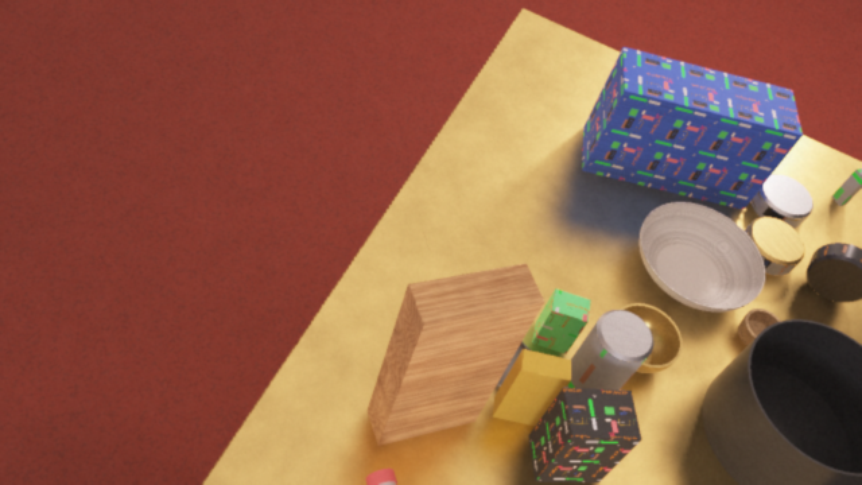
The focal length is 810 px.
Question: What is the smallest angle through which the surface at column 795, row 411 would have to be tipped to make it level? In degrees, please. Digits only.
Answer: 0

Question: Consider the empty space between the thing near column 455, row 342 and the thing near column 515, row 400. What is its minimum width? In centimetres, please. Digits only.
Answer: 2.2

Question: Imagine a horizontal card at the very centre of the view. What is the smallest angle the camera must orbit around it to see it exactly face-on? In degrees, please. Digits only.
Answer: 39

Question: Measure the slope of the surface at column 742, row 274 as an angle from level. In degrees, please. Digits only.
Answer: 42

